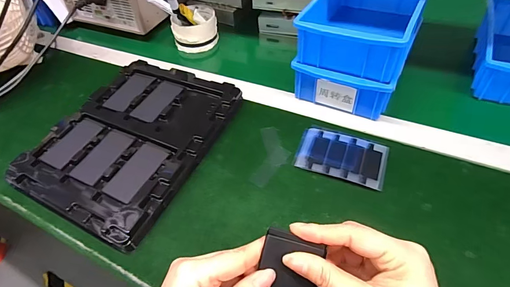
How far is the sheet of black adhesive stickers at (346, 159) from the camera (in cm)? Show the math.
Edge pixels: (299, 144), (385, 169)
True size: about 11.1 cm
Size in the image = sqrt((385 - 299)^2 + (169 - 144)^2) = 90 px
Focal length: about 330 px
Distance = focal length * true size / size in the image = 330 * 11.1 / 90 = 40.7 cm
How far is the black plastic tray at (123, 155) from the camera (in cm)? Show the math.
Edge pixels: (179, 69), (66, 220)
True size: about 26.4 cm
Size in the image = sqrt((179 - 66)^2 + (220 - 69)^2) = 189 px
Distance = focal length * true size / size in the image = 330 * 26.4 / 189 = 46.1 cm
